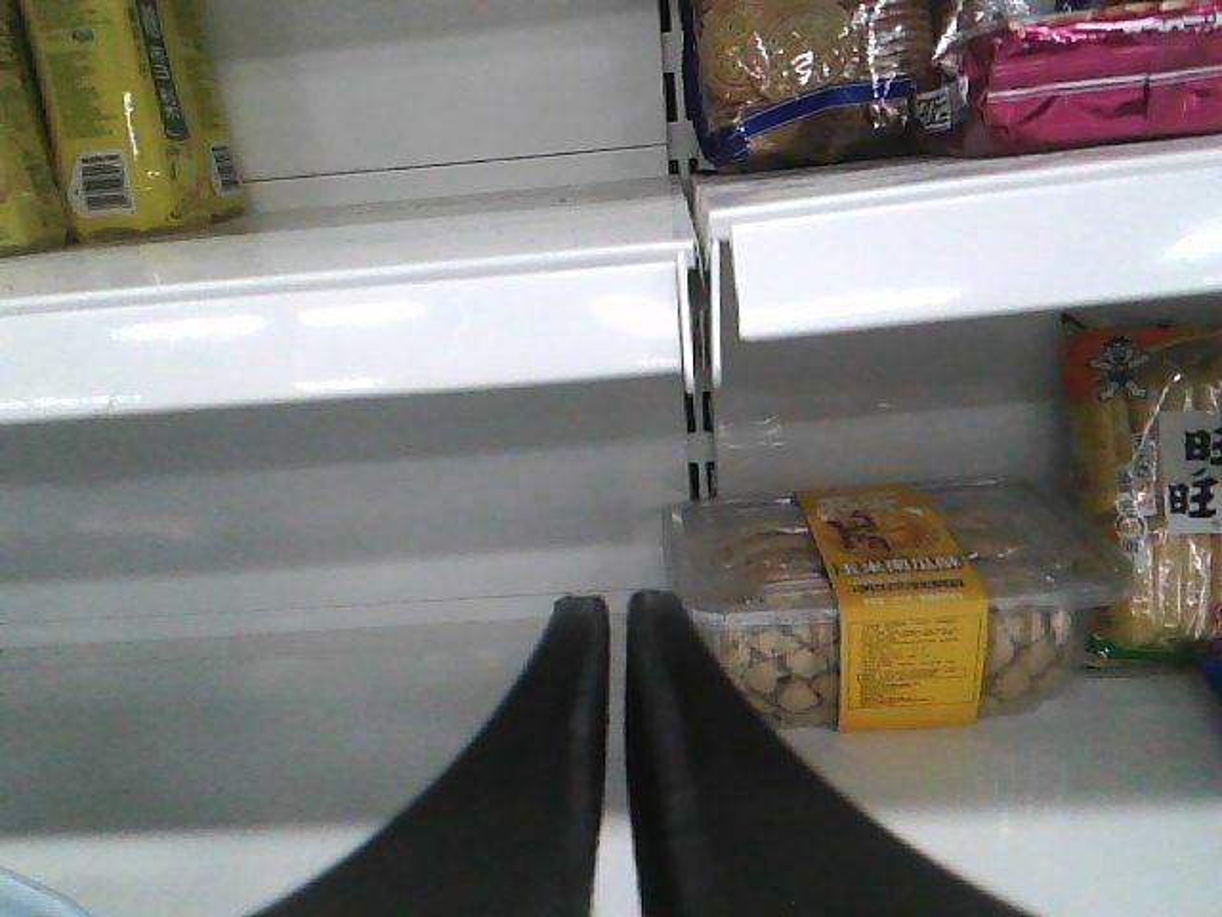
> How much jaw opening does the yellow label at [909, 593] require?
Best guess: 0.072 m.
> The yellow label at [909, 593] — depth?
I'd estimate 0.474 m.
